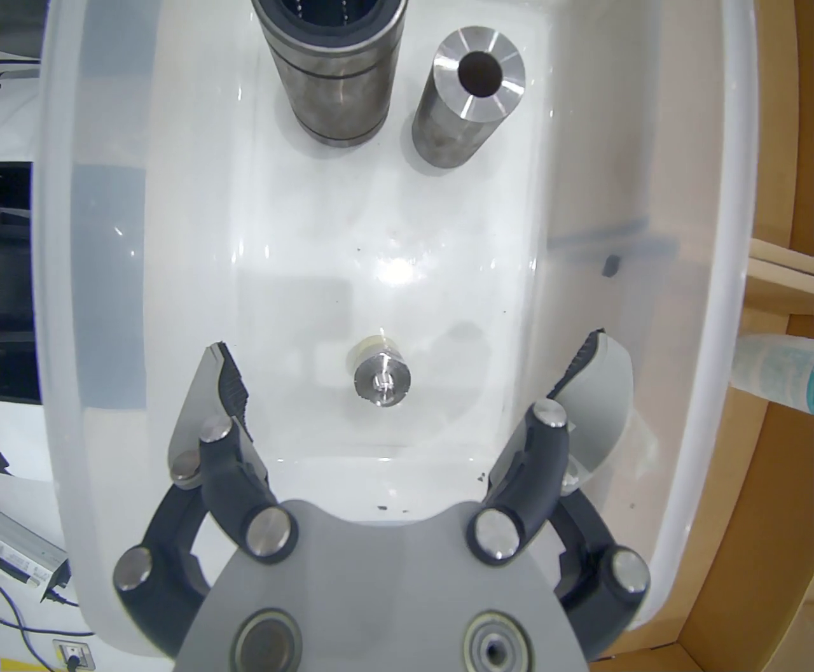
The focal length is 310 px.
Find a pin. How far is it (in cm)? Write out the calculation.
Location: (381, 380)
Opposite edges: (354, 385), (403, 359)
Span in pixels = √((403 − 354)² + (385 − 359)²) = 55 px
True span ≈ 2.4 cm
Distance from the camera = focal length × true span / span in pixels = 310 × 2.4 / 55 = 13.5 cm
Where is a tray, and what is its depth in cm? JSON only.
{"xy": [701, 318], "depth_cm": 9.1}
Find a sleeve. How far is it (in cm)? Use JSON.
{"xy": [467, 101], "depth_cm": 11.6}
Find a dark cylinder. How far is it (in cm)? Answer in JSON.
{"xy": [338, 69], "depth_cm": 10.0}
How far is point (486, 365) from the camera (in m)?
0.187
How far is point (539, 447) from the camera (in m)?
0.077
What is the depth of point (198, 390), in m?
0.096
